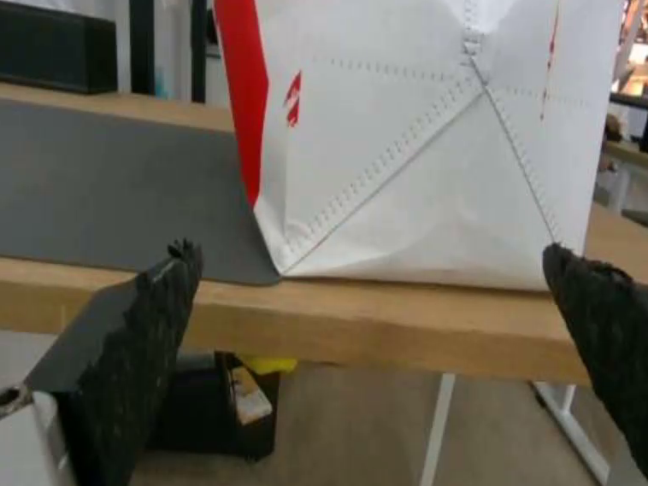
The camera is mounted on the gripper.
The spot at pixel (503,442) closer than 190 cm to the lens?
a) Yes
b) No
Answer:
a) Yes
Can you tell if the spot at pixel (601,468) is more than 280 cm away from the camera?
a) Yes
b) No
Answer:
b) No
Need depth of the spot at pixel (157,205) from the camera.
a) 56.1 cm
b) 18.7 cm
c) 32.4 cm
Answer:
c) 32.4 cm
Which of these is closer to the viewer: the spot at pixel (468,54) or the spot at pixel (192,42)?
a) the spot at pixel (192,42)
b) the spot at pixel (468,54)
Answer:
b) the spot at pixel (468,54)
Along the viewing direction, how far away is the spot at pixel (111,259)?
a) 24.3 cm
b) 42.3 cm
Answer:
a) 24.3 cm
